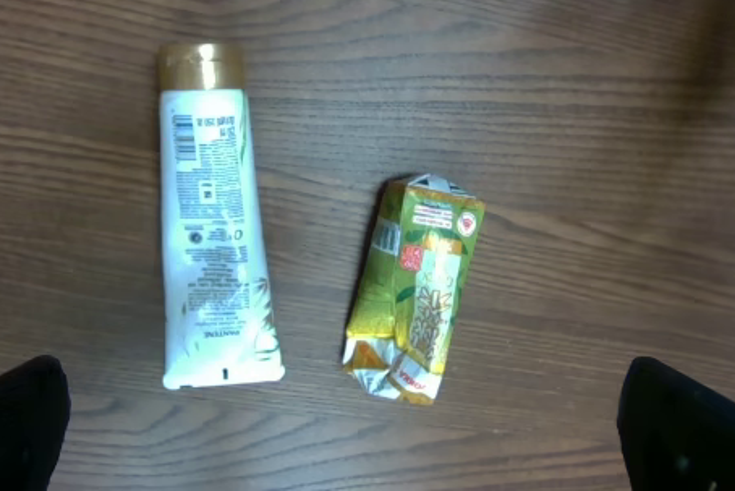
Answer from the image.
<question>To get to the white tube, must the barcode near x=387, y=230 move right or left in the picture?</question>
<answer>left</answer>
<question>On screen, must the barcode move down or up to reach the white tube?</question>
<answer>down</answer>
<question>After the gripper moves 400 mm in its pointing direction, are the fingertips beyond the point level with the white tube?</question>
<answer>yes</answer>
